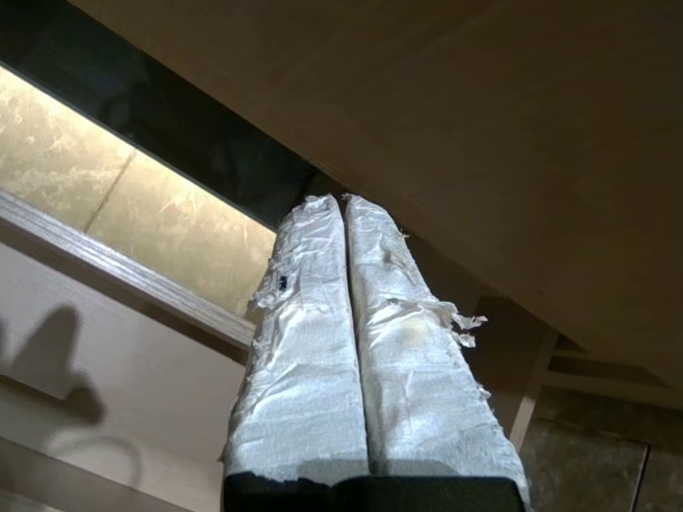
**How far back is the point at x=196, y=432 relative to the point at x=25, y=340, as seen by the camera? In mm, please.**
71mm

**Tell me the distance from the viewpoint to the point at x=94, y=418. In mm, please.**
476mm

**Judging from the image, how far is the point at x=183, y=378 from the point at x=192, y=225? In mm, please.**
307mm

